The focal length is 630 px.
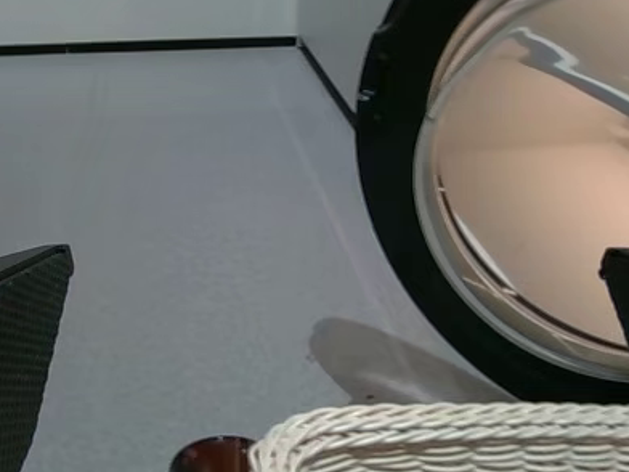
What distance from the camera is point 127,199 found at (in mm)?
1132

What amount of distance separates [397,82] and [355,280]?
548mm

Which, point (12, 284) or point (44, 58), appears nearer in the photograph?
point (12, 284)

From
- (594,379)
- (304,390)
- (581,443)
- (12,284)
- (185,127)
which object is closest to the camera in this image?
(12,284)

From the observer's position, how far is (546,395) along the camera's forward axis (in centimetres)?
51.5

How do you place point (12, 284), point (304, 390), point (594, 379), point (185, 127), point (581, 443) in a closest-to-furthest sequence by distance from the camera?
1. point (12, 284)
2. point (581, 443)
3. point (594, 379)
4. point (304, 390)
5. point (185, 127)

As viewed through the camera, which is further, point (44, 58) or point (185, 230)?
point (44, 58)

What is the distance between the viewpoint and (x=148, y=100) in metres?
1.492

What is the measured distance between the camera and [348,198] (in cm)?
120.8

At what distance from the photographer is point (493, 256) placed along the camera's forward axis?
0.474 m

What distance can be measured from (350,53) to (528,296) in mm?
1084

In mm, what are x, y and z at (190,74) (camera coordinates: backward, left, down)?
(-1633, 330, -428)

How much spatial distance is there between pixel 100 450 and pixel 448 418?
551 millimetres

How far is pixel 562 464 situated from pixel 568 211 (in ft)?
0.715

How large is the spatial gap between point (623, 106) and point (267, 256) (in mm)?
691

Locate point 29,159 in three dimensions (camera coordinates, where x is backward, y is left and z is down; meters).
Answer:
(-1.225, 0.575, -0.154)

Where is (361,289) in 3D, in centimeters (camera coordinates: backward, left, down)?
(-99.5, -7.2, 8.2)

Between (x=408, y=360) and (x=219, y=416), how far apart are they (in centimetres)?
26.9

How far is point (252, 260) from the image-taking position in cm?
102.5

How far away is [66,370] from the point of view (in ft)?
2.625

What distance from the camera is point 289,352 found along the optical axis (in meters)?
0.871

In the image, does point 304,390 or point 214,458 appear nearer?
point 214,458

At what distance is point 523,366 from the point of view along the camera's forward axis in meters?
0.518
